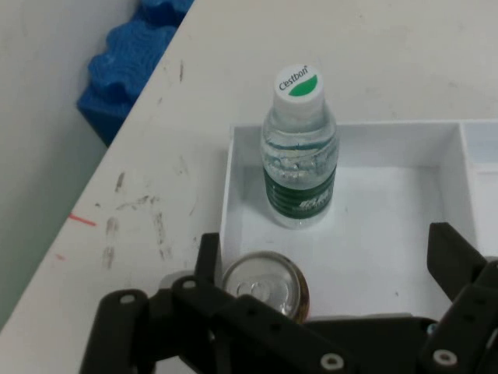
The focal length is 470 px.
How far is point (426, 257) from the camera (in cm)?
41.5
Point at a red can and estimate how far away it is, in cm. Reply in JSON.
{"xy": [265, 287], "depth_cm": 30.4}
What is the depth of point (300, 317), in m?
0.302
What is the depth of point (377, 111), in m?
0.500
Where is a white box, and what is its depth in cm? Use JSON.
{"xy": [373, 234], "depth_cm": 43.1}
